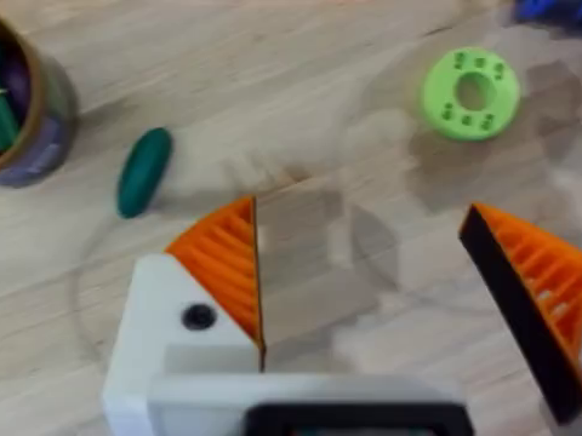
[INFO] point 51,162 observed depth: 408 mm.
[INFO] Euclidean the vegetable at 146,171–point 51,162: 98 mm.
[INFO] viewer distance to the vegetable at 146,171: 397 mm.
[INFO] depth of the bucket at 34,135: 349 mm.
[INFO] distance the bucket at 34,135 to point 381,225: 328 mm.
[INFO] Euclidean point 313,250–point 485,138: 213 mm.
[INFO] point 455,202 depth (from camera): 463 mm.
